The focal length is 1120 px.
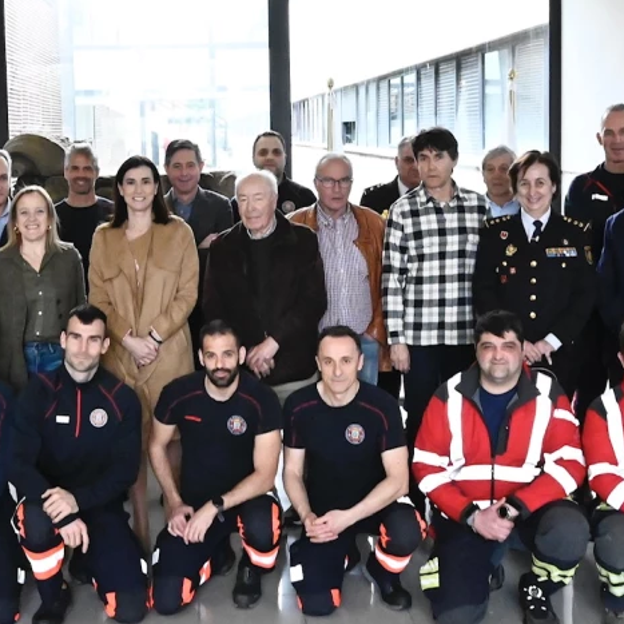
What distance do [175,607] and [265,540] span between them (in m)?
0.38

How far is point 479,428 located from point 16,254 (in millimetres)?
1874

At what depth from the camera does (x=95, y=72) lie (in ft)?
25.5

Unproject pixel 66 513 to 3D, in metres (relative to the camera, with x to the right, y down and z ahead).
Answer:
(-0.82, 0.68, 3.73)

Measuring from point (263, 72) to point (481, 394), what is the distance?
4.58 metres

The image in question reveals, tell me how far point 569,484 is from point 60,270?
2.03m

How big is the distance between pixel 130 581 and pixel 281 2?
5.05 m

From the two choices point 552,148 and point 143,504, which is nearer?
point 143,504

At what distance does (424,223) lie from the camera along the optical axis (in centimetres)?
442

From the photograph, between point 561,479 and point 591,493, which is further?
point 591,493

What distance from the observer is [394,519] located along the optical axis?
3.87 metres

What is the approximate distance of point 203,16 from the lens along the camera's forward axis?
25.5 feet

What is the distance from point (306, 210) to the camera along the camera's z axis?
15.6ft

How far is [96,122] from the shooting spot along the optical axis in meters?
7.80

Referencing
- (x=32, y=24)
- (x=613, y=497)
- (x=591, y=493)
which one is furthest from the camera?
(x=32, y=24)

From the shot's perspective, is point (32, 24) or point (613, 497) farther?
point (32, 24)

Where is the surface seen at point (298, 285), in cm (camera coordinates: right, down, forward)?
(-5, -10, 439)

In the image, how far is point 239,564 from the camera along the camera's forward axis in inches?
156

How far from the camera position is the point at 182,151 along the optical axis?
5236mm

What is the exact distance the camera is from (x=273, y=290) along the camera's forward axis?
439 centimetres

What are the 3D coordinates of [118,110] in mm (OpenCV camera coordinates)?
(-1349, -1404, 7806)

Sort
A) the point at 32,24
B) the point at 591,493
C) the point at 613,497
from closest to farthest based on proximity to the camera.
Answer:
the point at 613,497 < the point at 591,493 < the point at 32,24

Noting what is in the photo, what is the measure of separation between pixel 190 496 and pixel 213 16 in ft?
15.0
